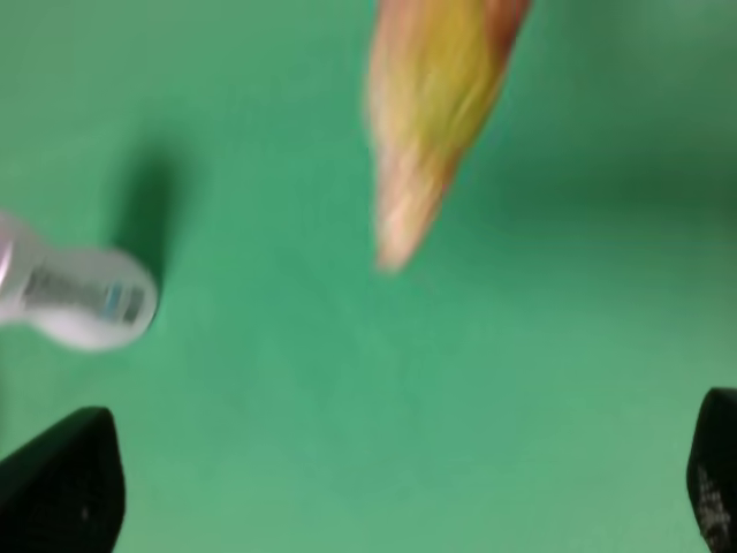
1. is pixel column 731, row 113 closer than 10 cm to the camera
no
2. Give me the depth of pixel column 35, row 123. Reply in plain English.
I'd estimate 41.2 cm.
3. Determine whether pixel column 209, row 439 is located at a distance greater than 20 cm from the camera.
yes
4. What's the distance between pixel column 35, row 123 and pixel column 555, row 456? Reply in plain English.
Approximately 33.8 cm.
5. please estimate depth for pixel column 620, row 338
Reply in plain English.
The depth is 30.4 cm.
